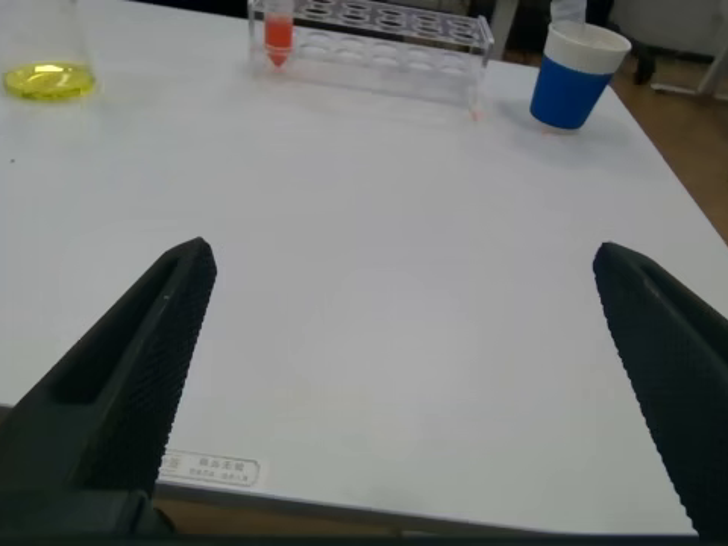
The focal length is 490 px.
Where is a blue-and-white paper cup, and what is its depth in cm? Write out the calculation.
Location: (586, 50)
Edge pixels: (542, 68), (607, 84)
Apparent span = sqrt((607 - 542)**2 + (84 - 68)**2) = 67 px
Actual span ~ 6.2 cm
Depth = focal length * actual span / apparent span = 490 * 6.2 / 67 = 45.3 cm
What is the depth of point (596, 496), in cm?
23.1
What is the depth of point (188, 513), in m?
0.794
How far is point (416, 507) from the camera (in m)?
0.216
